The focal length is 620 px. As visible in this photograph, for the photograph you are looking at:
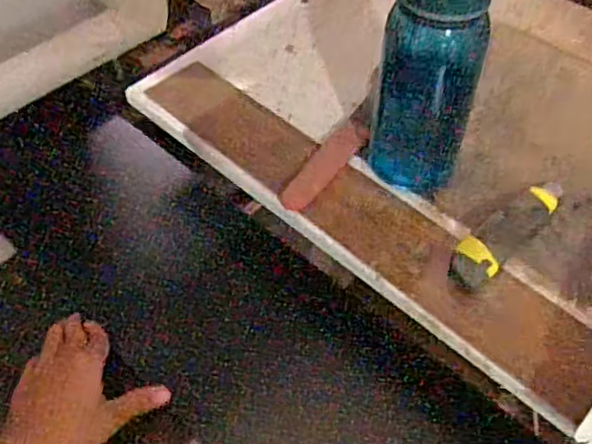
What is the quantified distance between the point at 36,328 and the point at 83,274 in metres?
0.075

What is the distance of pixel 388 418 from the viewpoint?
1.902 feet

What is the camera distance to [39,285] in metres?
0.658

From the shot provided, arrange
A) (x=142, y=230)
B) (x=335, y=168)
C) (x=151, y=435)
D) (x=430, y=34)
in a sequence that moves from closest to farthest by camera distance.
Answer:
1. (x=430, y=34)
2. (x=151, y=435)
3. (x=335, y=168)
4. (x=142, y=230)

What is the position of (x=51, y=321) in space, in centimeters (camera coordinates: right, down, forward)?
(-24.6, 10.1, 62.5)

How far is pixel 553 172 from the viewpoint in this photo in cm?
62.2

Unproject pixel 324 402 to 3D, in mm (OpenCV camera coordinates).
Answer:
(27, 173, 597)

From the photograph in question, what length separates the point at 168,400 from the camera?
0.572 metres

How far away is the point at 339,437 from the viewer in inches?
22.91

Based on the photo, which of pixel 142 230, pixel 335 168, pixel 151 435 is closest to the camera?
pixel 151 435

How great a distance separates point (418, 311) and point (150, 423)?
263 mm

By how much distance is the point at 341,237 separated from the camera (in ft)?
1.882

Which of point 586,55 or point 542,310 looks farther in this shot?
point 586,55

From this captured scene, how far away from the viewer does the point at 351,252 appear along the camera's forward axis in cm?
56.6

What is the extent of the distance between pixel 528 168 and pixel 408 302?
0.208 meters

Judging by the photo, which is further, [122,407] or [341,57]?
[341,57]

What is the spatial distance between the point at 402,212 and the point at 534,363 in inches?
6.97

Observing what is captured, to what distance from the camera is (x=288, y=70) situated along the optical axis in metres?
0.717

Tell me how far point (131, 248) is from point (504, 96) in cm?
44.6

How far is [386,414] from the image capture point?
58.1 cm

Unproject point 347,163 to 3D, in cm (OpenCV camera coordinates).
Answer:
(5.2, -5.9, 62.3)

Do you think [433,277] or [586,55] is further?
[586,55]

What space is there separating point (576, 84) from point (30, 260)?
0.641 meters
